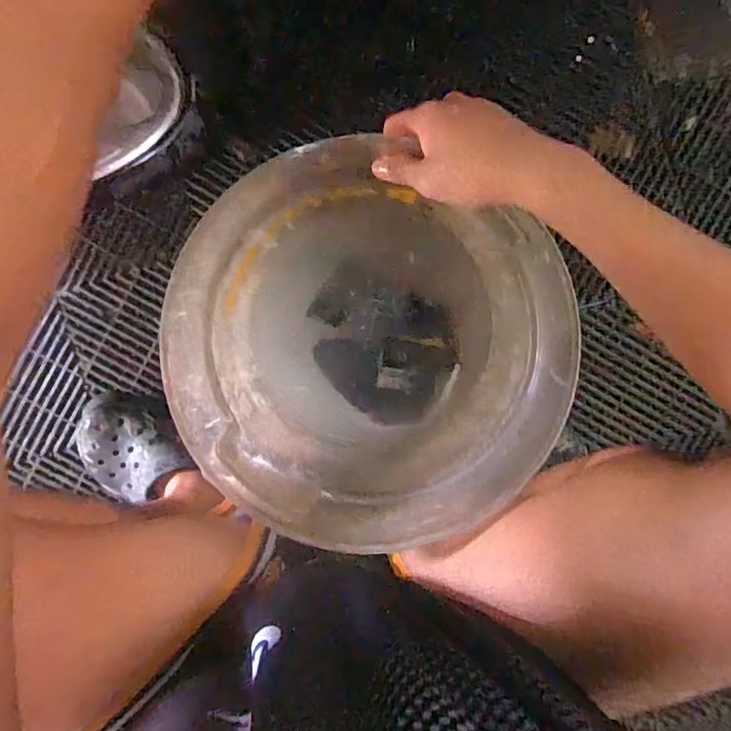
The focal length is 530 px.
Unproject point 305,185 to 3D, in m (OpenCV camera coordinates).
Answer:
(-0.054, -0.162, 0.467)

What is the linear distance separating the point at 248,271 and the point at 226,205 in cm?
14.1

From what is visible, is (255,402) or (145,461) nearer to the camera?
(255,402)

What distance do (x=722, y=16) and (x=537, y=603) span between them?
30.48 inches

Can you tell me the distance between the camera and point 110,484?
2.206 ft

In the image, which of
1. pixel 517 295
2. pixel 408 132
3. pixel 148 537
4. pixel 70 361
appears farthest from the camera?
pixel 70 361

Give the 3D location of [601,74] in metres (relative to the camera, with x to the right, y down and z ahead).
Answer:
(0.295, -0.365, 0.637)

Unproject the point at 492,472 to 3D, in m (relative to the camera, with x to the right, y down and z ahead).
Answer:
(0.106, 0.089, 0.447)

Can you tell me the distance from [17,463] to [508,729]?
677mm

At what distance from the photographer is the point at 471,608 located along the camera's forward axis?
396 mm

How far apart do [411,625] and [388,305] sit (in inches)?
12.29

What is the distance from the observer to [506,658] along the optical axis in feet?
1.217

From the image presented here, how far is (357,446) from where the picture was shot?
0.607m

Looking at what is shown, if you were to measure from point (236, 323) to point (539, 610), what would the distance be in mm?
370

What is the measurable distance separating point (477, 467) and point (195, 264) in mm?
289

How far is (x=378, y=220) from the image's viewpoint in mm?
553

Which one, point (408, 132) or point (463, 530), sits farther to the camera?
point (463, 530)

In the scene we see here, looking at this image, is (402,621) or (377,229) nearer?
(402,621)

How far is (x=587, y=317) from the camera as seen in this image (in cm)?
39.1

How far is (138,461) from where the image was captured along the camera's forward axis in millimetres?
648

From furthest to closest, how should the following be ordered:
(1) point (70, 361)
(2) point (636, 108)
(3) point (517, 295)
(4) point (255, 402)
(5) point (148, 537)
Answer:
(1) point (70, 361) > (2) point (636, 108) > (4) point (255, 402) > (3) point (517, 295) > (5) point (148, 537)

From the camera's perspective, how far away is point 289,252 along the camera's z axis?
1.855 feet

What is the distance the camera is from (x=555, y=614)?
0.349 m
